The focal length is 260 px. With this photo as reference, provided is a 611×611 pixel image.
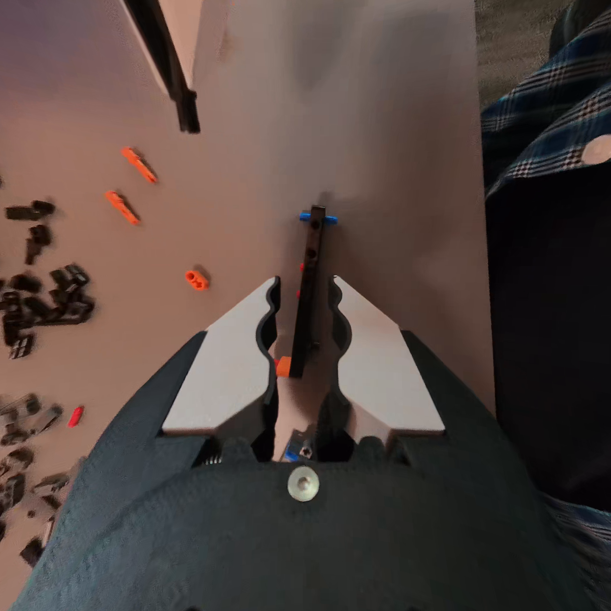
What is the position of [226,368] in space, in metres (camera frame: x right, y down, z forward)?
(-0.024, 0.019, 0.079)

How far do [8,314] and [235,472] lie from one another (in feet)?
0.786

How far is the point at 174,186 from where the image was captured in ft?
0.566

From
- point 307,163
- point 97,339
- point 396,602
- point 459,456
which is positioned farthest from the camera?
point 97,339

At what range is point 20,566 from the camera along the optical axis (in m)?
0.212

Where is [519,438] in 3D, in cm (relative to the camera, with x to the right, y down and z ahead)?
(13.8, 8.6, 16.5)

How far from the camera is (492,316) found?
169mm

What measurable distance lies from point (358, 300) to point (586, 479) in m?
0.158

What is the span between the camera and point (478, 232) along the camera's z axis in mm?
162

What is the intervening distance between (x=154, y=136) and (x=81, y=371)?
0.577 feet

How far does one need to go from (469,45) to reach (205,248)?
203mm

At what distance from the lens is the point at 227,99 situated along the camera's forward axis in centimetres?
16.5

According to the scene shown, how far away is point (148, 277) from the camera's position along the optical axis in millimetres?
180

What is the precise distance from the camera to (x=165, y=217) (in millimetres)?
175

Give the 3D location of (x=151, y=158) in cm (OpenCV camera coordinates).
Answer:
(-10.3, -9.9, 17.2)

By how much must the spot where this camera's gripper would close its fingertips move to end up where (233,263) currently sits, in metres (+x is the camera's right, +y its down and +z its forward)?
(-0.049, -0.014, 0.024)

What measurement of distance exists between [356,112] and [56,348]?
0.877 feet

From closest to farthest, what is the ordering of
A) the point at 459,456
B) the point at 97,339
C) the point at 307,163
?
the point at 459,456 < the point at 307,163 < the point at 97,339

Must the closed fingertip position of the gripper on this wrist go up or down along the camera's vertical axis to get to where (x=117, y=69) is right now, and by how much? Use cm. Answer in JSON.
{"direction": "up", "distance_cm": 13.9}

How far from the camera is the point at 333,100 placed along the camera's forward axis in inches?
6.32

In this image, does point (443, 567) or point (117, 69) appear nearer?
point (443, 567)

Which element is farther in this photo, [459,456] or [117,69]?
[117,69]

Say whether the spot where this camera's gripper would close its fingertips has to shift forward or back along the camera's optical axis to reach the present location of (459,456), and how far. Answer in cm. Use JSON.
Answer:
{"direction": "back", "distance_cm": 9.5}

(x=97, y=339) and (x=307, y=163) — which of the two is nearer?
(x=307, y=163)

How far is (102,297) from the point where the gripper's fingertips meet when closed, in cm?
15.0

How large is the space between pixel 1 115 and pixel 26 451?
24.5cm

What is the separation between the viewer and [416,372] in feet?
0.253
